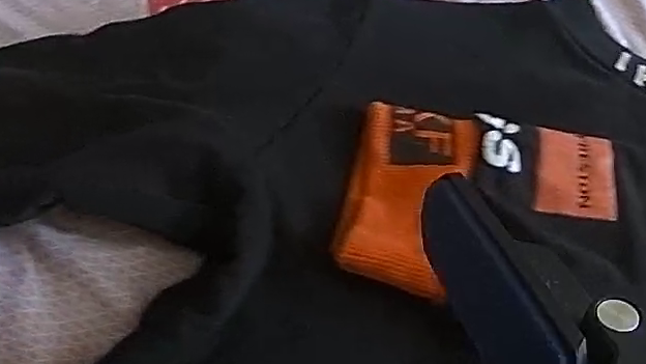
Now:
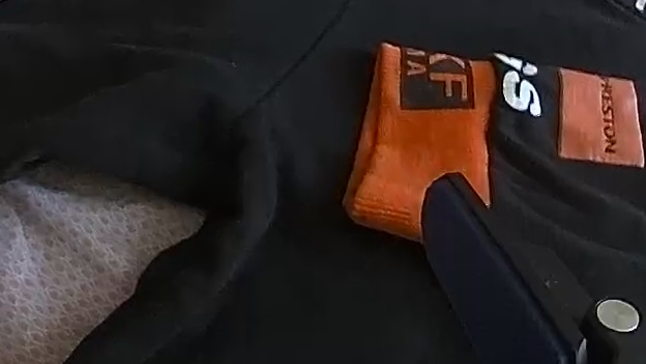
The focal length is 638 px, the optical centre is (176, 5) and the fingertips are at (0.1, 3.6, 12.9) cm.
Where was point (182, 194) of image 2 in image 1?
[182, 238]
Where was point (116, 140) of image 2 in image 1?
[121, 186]
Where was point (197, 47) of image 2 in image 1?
[198, 99]
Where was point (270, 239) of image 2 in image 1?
[264, 281]
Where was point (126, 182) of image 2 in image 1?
[131, 225]
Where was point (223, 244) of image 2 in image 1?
[220, 285]
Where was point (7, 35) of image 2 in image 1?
[18, 80]
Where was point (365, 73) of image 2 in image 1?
[355, 129]
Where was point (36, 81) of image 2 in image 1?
[46, 126]
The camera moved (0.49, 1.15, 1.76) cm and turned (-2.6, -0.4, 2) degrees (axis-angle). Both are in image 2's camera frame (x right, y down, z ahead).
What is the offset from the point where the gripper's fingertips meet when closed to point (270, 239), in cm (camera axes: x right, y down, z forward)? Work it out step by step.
In image 1: (264, 281)
Lens distortion: too large to triangulate
Depth ≈ 20.6 cm
Right of the camera ≈ 3.2 cm
Down from the camera ≈ 8.0 cm
Offset = (right, down, depth) − fingertips = (3.2, 8.0, 20.6) − (0.1, 3.6, 12.9) = (3.1, 4.4, 7.7) cm
If I closed now, would that point be between the fingertips? no
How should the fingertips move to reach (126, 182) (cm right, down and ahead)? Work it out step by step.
In image 1: (131, 225)
Lens distortion: small
Without the rotation = (131, 225) rotated by (2.6, 0.4, -2) degrees = (143, 194)
Parallax in x = 143 − 126 = 17 px
Pixels from centre = 143 − 176 = -33 px
Depth = (focal length × move right − pixels from centre × move ahead) ÷ parallax = (638 × 0.49 − (-33) × 1.76) ÷ 17 = (312.62 − (-58.08)) ÷ 17 = 370.7 ÷ 17 = 21.8 cm
Right of the camera ≈ -1.7 cm
Down from the camera ≈ 6.2 cm
Offset = (right, down, depth) − fingertips = (-1.7, 6.2, 21.8) − (0.1, 3.6, 12.9) = (-1.8, 2.6, 8.9) cm
If I closed now, would that point be between the fingertips? no
